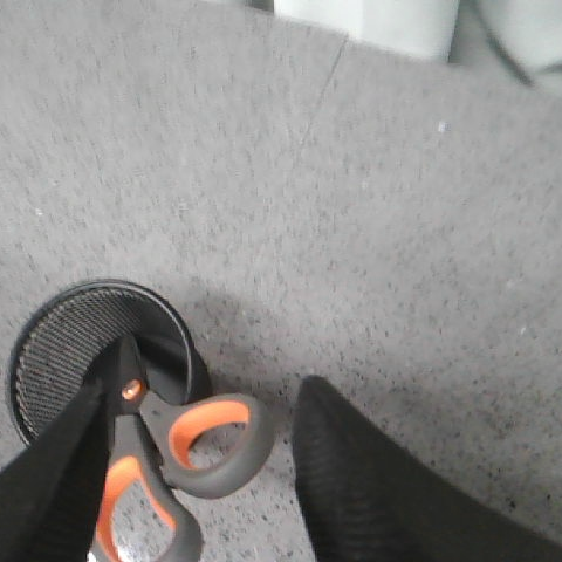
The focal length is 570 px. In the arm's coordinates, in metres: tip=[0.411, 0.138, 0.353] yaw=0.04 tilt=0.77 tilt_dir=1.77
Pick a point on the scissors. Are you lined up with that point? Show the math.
Scissors: pixel (155, 432)
Going straight down, the gripper lands at: (241, 455)
Gap right in the picture ≈ -0.035 m
Gap up in the picture ≈ 0.013 m
Picture right, in the arm's axes = (cos(yaw), sin(yaw)) = (cos(0.04), sin(0.04)) = (0.999, 0.040)
Picture up, in the arm's axes = (-sin(yaw), cos(yaw)) = (-0.040, 0.999)
Move = gap right · picture right + gap up · picture up = -0.035 · (0.999, 0.040) + 0.013 · (-0.040, 0.999) = (-0.035, 0.012) m
New position = tip + move = (0.411, 0.138) + (-0.035, 0.012) = (0.376, 0.150) m
Distance to move = √((-0.035)² + 0.012²) = 0.037 m
Lined up (within 0.02 m)? 0.037 ≥ 0.02, so no
